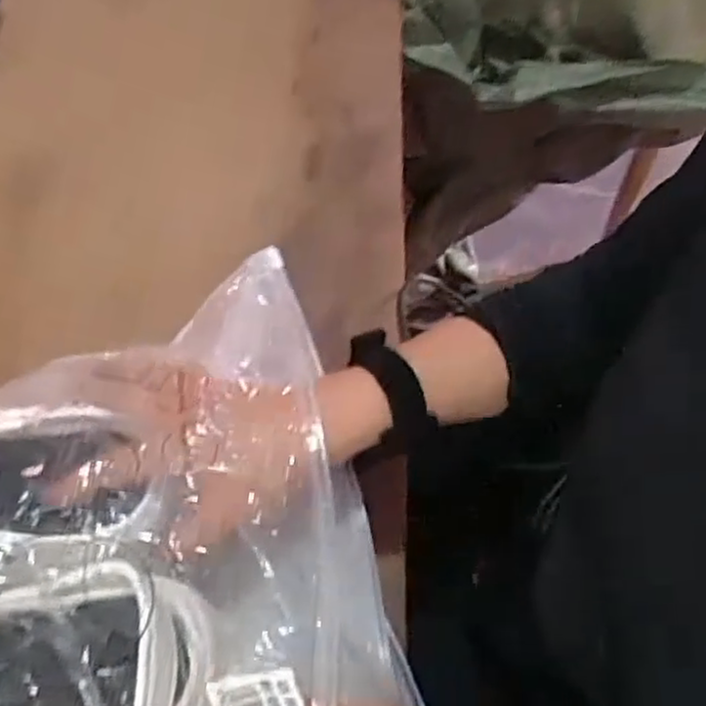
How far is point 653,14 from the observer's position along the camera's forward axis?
736mm

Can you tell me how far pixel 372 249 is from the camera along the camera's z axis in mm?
566

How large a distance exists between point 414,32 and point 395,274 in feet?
1.072

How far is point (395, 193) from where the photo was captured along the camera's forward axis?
57.1 cm

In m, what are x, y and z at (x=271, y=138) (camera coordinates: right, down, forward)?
(-0.069, -0.185, 0.616)

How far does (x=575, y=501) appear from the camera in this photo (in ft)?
1.457

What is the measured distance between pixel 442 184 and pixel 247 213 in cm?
46.1

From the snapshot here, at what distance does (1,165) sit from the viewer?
576 mm

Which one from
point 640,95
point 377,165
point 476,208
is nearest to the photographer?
point 377,165

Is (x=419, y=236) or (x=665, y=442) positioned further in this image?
(x=419, y=236)

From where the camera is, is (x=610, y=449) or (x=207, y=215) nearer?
(x=610, y=449)

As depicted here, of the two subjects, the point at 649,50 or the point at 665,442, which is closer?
the point at 665,442

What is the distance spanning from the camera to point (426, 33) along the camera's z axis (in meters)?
0.738

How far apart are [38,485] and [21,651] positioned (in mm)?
76

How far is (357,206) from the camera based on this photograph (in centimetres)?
58.0

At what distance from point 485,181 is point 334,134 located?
1.453 ft

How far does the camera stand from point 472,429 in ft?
1.462

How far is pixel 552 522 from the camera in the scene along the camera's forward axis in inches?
17.60

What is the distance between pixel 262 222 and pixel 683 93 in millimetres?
462

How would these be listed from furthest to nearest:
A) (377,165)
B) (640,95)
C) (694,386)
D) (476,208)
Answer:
1. (476,208)
2. (640,95)
3. (377,165)
4. (694,386)

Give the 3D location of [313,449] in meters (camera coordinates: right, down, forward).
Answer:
(-0.020, 0.050, 0.385)

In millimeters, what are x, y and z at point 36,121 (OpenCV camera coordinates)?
(-255, -188, 588)

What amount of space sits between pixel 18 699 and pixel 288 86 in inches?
19.58
